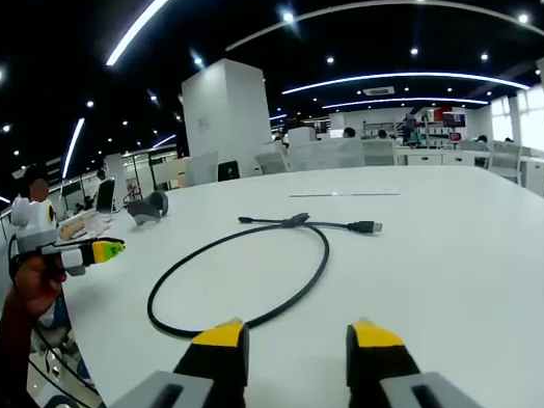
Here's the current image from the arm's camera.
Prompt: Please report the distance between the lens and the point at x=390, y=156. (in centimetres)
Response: Looks like 198.3 centimetres.

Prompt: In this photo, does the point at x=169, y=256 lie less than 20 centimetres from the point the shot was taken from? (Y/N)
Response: N

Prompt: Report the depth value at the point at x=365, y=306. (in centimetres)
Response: Estimated at 15.3 centimetres.

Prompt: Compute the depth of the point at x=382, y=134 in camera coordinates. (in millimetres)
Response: 5234 millimetres or so.

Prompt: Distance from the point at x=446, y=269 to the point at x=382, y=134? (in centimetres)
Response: That's roughly 614.0 centimetres.

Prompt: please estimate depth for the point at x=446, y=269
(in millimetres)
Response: Maybe 161 millimetres.

